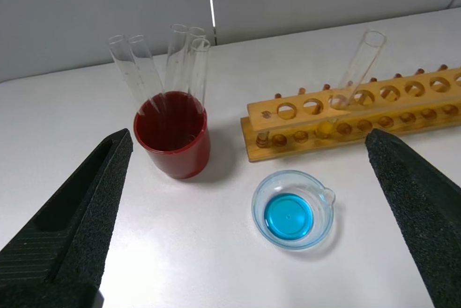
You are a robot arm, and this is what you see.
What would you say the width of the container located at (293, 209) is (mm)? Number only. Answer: 98
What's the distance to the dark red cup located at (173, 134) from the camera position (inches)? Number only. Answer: 15.6
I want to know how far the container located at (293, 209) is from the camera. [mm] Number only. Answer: 372
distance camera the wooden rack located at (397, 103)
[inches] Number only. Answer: 13.1
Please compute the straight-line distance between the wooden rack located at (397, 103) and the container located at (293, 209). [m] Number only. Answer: 0.169
